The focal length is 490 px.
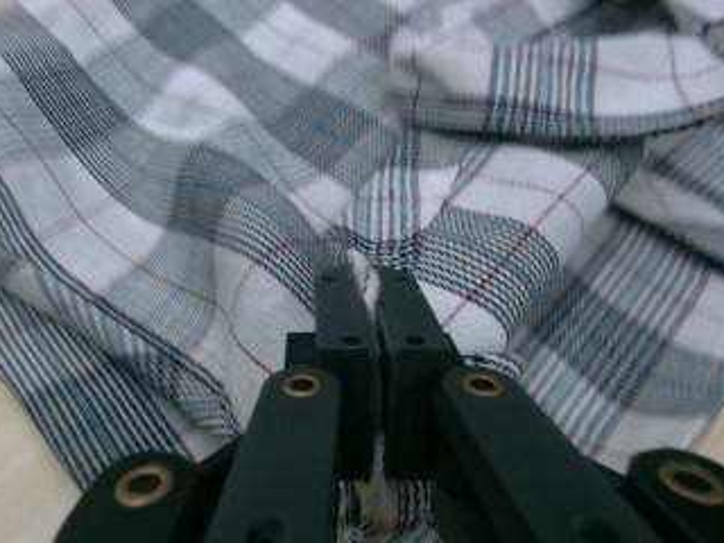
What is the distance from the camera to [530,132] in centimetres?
19.0

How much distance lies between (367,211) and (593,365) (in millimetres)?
92

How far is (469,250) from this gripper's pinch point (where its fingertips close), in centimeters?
5.3

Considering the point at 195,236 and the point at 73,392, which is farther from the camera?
the point at 195,236

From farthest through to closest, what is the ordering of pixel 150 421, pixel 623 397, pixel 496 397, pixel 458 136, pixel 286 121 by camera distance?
pixel 286 121, pixel 458 136, pixel 623 397, pixel 150 421, pixel 496 397

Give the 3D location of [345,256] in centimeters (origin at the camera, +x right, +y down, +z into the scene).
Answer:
(-0.6, -0.5, 15.3)

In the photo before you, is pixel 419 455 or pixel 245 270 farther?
pixel 245 270

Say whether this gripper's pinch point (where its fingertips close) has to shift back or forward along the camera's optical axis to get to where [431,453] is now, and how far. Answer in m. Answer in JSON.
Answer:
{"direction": "back", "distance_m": 0.031}

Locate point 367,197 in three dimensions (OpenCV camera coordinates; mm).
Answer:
(2, -26, 174)

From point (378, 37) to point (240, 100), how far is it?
0.270ft

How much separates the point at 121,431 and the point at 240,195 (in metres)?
0.084

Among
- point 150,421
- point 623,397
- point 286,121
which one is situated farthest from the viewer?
point 286,121

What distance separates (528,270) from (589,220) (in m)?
0.044

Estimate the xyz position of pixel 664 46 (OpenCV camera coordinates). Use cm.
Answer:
(12.5, -9.3, 21.3)

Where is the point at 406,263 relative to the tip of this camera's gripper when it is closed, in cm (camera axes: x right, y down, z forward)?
(1.3, -1.0, 3.7)

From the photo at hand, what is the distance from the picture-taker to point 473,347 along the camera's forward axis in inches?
5.17

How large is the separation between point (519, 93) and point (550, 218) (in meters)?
0.055

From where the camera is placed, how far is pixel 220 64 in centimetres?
23.7

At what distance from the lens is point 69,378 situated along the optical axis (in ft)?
0.490

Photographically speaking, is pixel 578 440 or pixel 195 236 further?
pixel 195 236

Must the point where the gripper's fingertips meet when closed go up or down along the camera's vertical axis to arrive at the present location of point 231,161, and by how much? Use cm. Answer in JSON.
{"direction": "up", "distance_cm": 5.1}

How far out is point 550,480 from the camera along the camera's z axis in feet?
0.183

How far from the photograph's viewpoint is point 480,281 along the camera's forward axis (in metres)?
0.143

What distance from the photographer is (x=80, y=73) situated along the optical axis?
0.210m

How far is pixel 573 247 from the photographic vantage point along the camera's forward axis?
17.4 centimetres

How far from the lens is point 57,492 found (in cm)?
13.5

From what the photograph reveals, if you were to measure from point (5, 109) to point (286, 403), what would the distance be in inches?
7.33
